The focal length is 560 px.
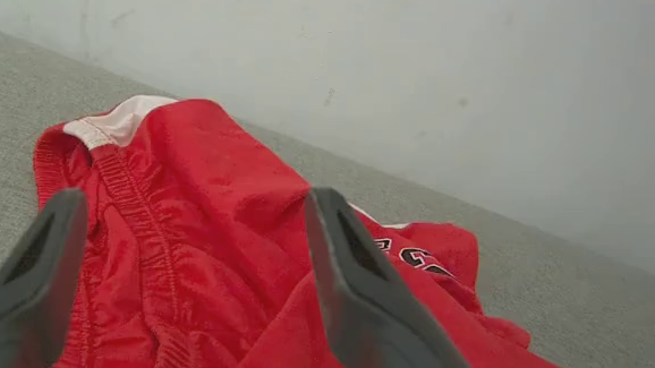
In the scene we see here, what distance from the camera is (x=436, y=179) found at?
65.5 centimetres

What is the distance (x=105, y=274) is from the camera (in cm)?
23.4

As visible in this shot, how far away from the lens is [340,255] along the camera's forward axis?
0.09 meters

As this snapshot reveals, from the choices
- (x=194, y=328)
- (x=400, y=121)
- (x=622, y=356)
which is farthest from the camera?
(x=400, y=121)

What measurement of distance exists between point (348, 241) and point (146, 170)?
210 mm

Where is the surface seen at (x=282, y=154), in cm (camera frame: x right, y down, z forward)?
(-3.5, -2.2, 42.8)

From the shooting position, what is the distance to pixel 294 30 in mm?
546

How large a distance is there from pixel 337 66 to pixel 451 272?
0.28 meters

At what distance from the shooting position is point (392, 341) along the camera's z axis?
3.06 inches

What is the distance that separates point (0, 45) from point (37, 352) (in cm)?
39.7

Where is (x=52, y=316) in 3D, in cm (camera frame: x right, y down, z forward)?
(-4.0, 2.0, 7.9)

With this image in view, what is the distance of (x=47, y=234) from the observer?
0.286 feet

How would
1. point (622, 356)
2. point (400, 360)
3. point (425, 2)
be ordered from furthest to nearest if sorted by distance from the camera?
point (425, 2)
point (622, 356)
point (400, 360)

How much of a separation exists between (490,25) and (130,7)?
34.6 cm

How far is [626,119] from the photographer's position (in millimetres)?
622

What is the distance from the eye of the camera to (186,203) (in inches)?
10.82

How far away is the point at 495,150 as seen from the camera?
637 millimetres

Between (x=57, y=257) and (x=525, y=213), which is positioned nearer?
(x=57, y=257)

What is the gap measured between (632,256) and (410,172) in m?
0.29

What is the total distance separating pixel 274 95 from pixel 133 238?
1.201 feet

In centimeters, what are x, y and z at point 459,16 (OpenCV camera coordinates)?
(12.2, -15.8, 54.8)

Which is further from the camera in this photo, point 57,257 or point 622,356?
point 622,356

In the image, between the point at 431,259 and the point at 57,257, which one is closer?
the point at 57,257
